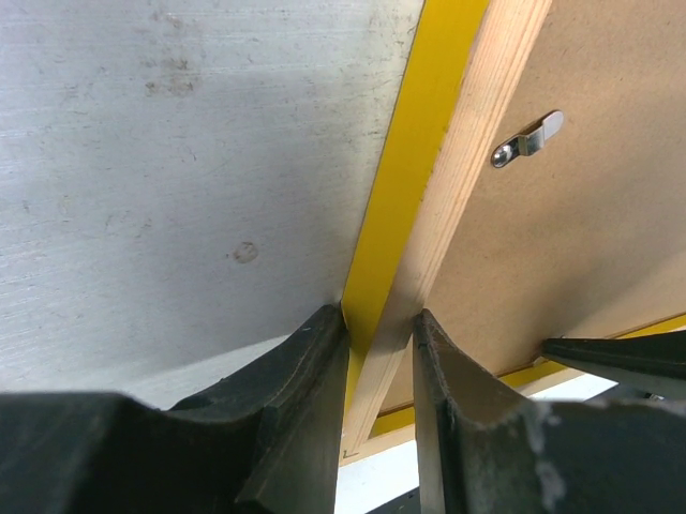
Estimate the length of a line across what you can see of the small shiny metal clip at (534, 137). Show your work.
True size ≈ 2.5 cm
Edges: (492, 165), (564, 119)
Size in pixels = sqrt((564 - 492)^2 + (165 - 119)^2) = 85 px
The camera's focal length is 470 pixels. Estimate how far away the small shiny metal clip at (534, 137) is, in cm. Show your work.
Distance = focal length * true size / size in pixels = 470 * 2.5 / 85 = 13.8 cm
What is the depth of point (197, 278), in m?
0.116
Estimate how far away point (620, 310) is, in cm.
24.9
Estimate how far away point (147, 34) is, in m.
0.078
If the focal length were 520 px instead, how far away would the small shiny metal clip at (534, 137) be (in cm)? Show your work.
Distance = focal length * true size / size in pixels = 520 * 2.5 / 85 = 15.3 cm
